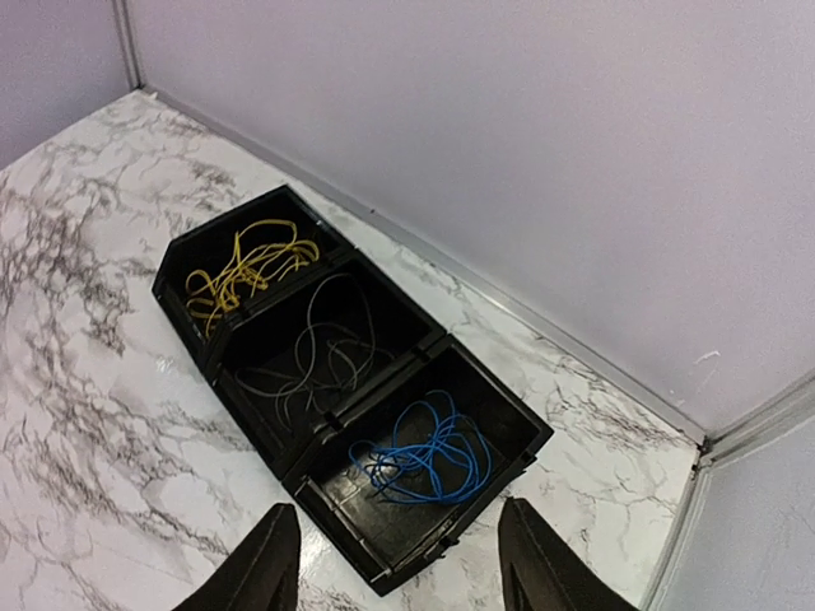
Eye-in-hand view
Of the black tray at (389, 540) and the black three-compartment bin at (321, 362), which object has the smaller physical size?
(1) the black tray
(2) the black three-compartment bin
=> 1
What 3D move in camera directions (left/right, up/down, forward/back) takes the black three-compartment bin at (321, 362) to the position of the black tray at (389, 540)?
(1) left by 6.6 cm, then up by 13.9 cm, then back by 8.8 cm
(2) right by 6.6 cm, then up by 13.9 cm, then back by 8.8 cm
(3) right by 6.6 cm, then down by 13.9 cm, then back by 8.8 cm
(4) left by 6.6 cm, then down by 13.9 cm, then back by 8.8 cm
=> 3
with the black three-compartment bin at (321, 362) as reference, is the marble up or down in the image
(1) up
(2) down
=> 2
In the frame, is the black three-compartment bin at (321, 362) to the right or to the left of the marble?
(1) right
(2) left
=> 1
